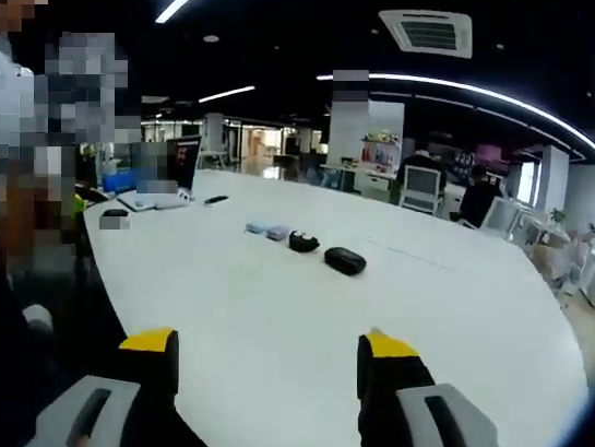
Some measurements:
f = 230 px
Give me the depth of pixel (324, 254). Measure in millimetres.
475 millimetres
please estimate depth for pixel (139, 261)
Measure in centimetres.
37.9 centimetres
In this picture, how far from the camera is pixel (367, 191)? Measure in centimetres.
301.2 centimetres
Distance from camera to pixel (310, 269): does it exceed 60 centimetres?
no
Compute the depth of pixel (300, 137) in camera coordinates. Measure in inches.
228.6 inches
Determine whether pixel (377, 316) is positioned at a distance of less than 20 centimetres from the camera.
no
